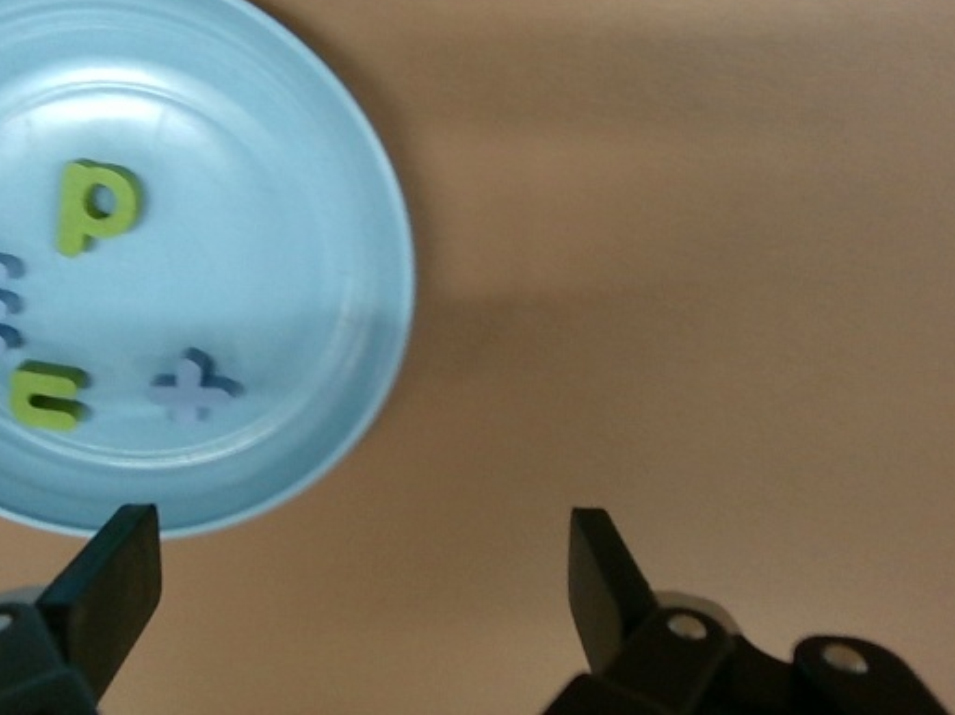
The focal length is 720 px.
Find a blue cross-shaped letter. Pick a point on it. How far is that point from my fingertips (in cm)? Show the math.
Where the fingertips would meet: at (363, 549), depth: about 16.4 cm
Blue cross-shaped letter: at (190, 390), depth: about 26.3 cm
Ahead = object depth - fingertip depth = 26.3 - 16.4 = 9.9 cm
Right of the fingertips: about -7.0 cm
Down from the fingertips: about -2.1 cm
Distance = sqrt(ahead^2 + right^2 + down^2) = sqrt(9.9^2 + (-7.0)^2 + (-2.1)^2) = 12.3 cm
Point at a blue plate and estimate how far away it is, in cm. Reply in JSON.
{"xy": [112, 249], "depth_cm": 25.1}
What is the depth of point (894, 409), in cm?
30.0
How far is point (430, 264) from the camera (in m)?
0.265
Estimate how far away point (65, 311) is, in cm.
25.6
